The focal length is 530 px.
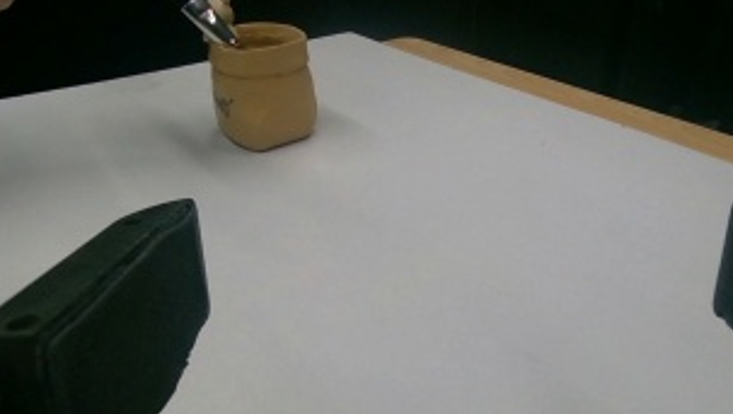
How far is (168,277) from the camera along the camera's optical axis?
0.08 meters

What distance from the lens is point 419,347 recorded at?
9.14 inches

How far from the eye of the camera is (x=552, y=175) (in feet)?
1.16

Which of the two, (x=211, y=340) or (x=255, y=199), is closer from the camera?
(x=211, y=340)

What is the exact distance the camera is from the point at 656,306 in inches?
9.57

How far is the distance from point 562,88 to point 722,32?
1.53m

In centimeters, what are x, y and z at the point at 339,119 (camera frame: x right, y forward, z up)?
(-2.2, 45.0, 7.5)

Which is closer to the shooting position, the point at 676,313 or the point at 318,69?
the point at 676,313

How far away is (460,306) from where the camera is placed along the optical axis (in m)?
0.25

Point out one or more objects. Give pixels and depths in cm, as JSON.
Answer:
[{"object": "pot", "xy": [262, 88], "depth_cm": 37.5}]

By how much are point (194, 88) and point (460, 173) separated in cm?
29.9

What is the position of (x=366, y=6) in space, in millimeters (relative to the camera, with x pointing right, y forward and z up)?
(1, 1255, 487)

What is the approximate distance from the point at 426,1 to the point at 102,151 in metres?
1.19

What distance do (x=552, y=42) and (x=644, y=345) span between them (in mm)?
1519

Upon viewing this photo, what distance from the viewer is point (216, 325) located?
0.25 metres

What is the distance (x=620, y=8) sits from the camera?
4.557 feet

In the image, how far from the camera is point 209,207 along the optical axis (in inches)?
13.36

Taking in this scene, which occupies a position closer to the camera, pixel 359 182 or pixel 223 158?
pixel 359 182
